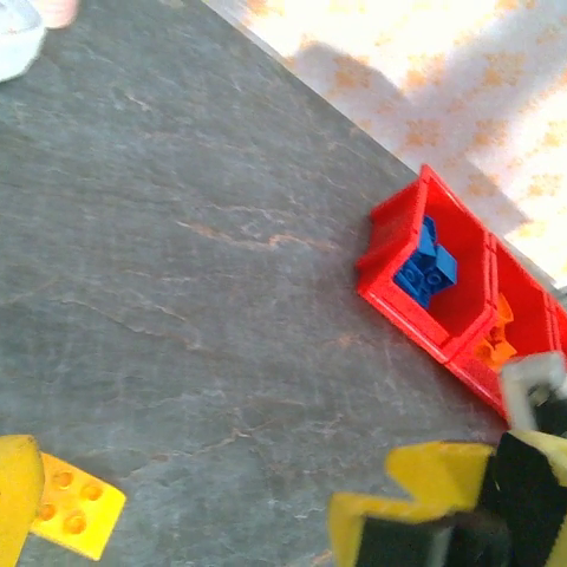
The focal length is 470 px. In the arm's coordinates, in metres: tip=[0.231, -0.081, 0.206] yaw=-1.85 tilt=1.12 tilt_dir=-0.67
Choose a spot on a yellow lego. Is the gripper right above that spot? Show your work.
Yellow lego: at (80, 507)
Where the gripper would land: (24, 516)
Error right in the image ≈ 0.021 m
Error up in the image ≈ 0.004 m
Image right, in the arm's axes = (cos(yaw), sin(yaw)) = (cos(-1.85), sin(-1.85)) = (-0.276, -0.961)
Image up, in the arm's axes = (-sin(yaw), cos(yaw)) = (0.961, -0.276)
Move = error right · image right + error up · image up = 0.021 · (-0.276, -0.961) + 0.004 · (0.961, -0.276) = (-0.002, -0.021) m
Goal = tip + move = (0.231, -0.081) + (-0.002, -0.021) = (0.229, -0.102) m
Length of the move = √((-0.002)² + (-0.021)²) = 0.021 m
Lined up (within 0.02 m)? 0.021 ≥ 0.02, so no
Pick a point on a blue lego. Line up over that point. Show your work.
Blue lego: at (427, 274)
Where the gripper would land: (24, 516)
Error right in the image ≈ 0.329 m
Error up in the image ≈ 0.241 m
Image right, in the arm's axes = (cos(yaw), sin(yaw)) = (cos(-1.85), sin(-1.85)) = (-0.276, -0.961)
Image up, in the arm's axes = (-sin(yaw), cos(yaw)) = (0.961, -0.276)
Move = error right · image right + error up · image up = 0.329 · (-0.276, -0.961) + 0.241 · (0.961, -0.276) = (0.141, -0.383) m
Goal = tip + move = (0.231, -0.081) + (0.141, -0.383) = (0.372, -0.464) m
Length of the move = √(0.141² + (-0.383)²) = 0.408 m
Already lined up (within 0.02 m)? 0.408 ≥ 0.02, so no
